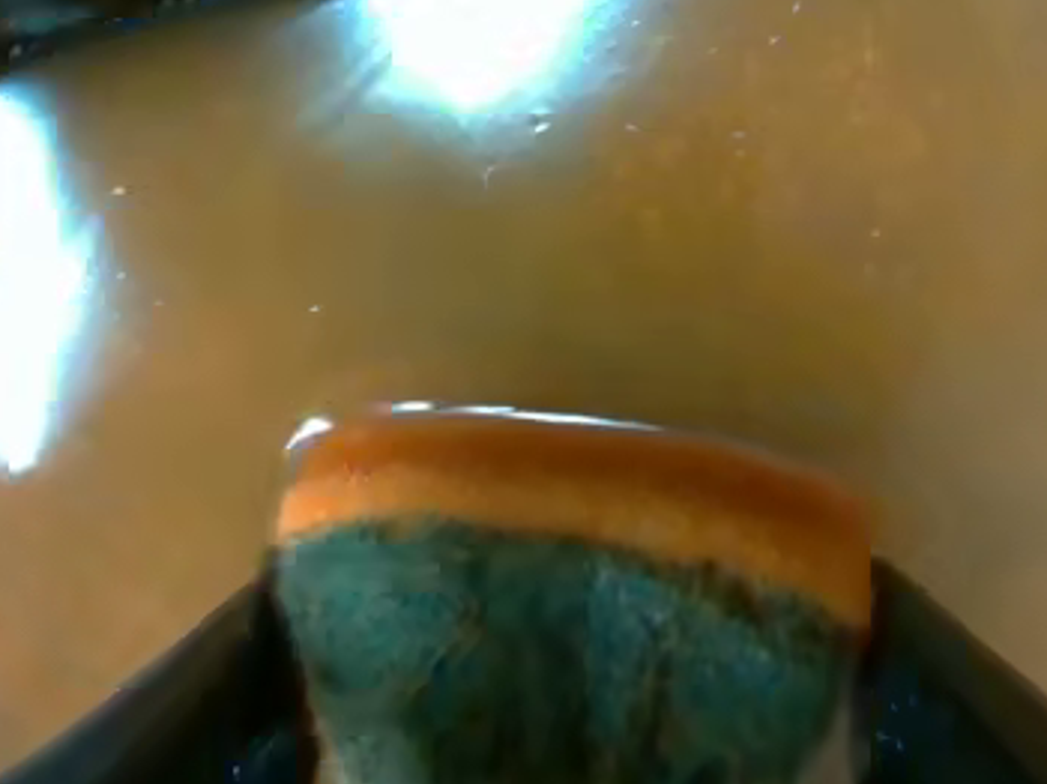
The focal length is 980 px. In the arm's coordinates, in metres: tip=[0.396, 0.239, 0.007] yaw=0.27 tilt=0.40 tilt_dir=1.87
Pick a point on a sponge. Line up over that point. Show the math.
Sponge: at (569, 522)
Going straight down, the gripper lands at: (575, 615)
Error right in the image ≈ 0.000 m
Error up in the image ≈ 0.015 m
Image right, in the arm's axes = (cos(yaw), sin(yaw)) = (cos(0.27), sin(0.27)) = (0.964, 0.267)
Image up, in the arm's axes = (-sin(yaw), cos(yaw)) = (-0.267, 0.964)
Move = error right × image right + error up × image up = 0.000 × (0.964, 0.267) + 0.015 × (-0.267, 0.964) = (-0.004, 0.014) m
Goal = tip + move = (0.396, 0.239) + (-0.004, 0.014) = (0.392, 0.253) m
Length of the move = √((-0.004)² + 0.014²) = 0.015 m
Lined up to begin with (within 0.02 m)? 0.015 < 0.02, so yes
